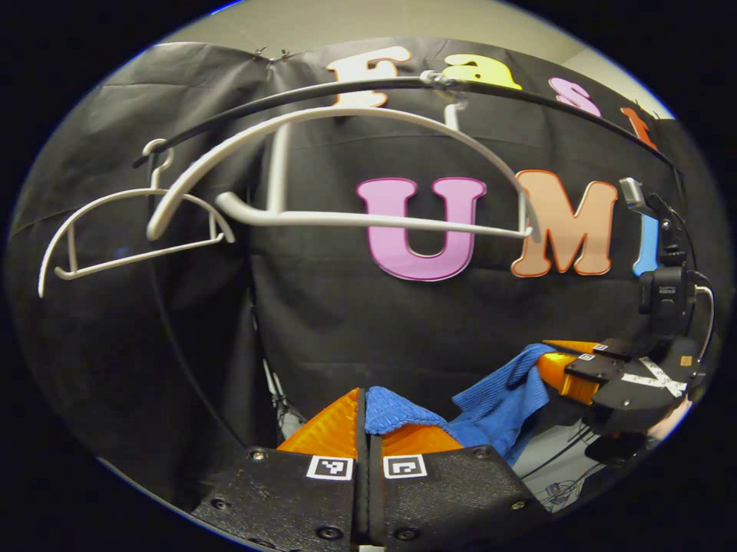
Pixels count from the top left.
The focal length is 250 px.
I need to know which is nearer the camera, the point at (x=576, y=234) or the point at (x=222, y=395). The point at (x=576, y=234)
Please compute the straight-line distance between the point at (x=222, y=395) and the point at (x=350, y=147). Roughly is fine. 93 centimeters
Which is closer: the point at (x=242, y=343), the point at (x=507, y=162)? The point at (x=507, y=162)
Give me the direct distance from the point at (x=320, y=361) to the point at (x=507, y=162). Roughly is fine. 82 centimeters
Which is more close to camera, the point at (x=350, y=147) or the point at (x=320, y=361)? The point at (x=350, y=147)
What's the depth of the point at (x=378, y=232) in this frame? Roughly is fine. 58 centimeters
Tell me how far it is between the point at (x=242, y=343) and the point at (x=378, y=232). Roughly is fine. 60 centimeters
